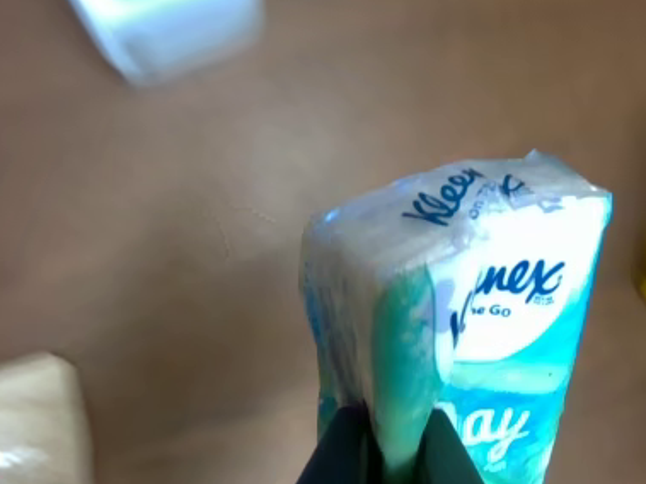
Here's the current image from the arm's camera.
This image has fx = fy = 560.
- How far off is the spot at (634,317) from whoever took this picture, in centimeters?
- I'd say 39.0 centimeters.
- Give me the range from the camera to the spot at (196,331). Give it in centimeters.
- The depth is 34.5 centimeters.
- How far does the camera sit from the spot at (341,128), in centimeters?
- Approximately 36.3 centimeters.
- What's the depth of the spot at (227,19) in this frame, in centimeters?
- Depth: 32.2 centimeters.
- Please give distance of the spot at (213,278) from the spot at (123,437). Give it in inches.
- Around 4.1 inches, point to point.
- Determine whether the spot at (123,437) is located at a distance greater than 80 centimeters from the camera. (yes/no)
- No.
